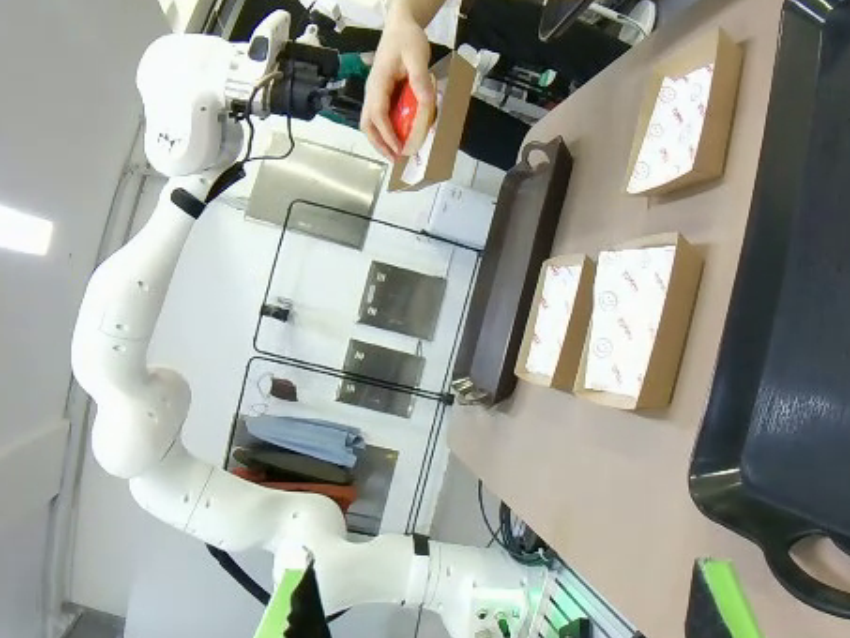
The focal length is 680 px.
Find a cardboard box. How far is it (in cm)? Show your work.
Pixel: (556, 331)
Endpoints: (542, 385), (574, 256)
Size in pixels = √((574 - 542)² + (385 - 256)²) = 133 px
Actual size ≈ 14.5 cm
Distance = focal length · actual size / size in pixels = 680 · 14.5 / 133 = 74.1 cm
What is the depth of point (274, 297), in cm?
395.7
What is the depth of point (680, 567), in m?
0.441
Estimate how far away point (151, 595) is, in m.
3.881
